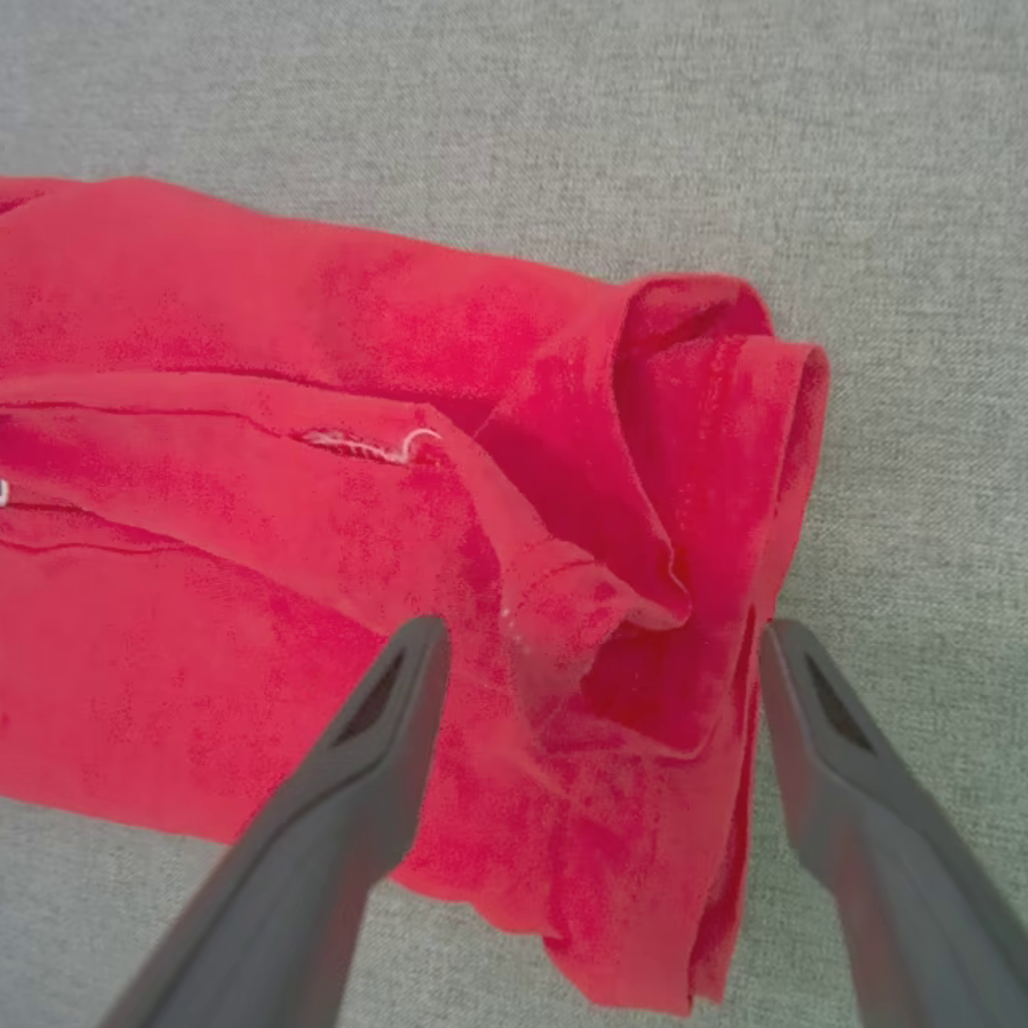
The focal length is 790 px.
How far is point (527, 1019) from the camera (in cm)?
16.1
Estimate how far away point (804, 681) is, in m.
0.094
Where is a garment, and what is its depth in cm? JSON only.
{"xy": [56, 449], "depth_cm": 18.9}
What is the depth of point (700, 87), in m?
0.174
